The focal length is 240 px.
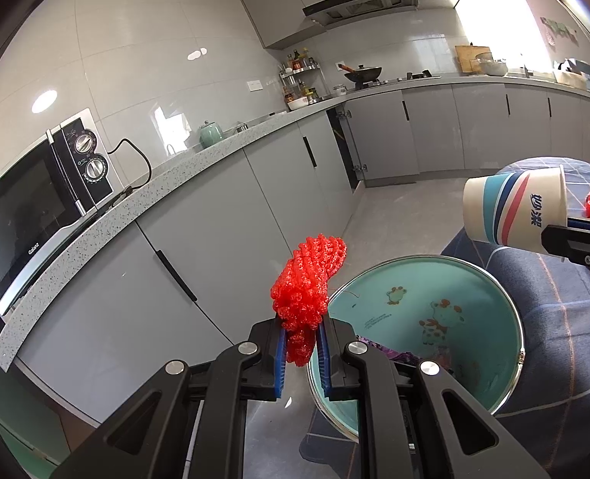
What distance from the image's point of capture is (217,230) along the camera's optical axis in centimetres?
58.1

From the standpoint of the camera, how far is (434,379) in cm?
5.6

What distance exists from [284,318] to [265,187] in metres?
0.698

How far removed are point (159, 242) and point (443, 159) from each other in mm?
1814

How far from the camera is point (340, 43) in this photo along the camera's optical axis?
1.600m

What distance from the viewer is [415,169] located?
5.207 ft

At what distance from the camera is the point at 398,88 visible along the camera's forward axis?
4.173 ft

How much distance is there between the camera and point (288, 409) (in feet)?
2.216

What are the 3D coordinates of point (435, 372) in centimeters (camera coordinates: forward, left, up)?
(5.9, -4.6, -4.4)

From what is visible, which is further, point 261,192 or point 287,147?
point 287,147

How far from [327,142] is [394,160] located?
2.370 feet

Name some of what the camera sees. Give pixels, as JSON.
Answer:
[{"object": "red net", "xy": [309, 284]}]

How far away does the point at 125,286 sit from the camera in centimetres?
37.0

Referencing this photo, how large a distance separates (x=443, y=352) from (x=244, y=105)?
67.96 inches

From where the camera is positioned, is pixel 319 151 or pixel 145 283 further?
pixel 319 151

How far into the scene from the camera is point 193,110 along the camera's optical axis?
1.116 metres

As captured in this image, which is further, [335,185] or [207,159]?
[335,185]

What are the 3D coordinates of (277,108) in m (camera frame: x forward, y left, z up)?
(1.771, 0.154, 1.095)
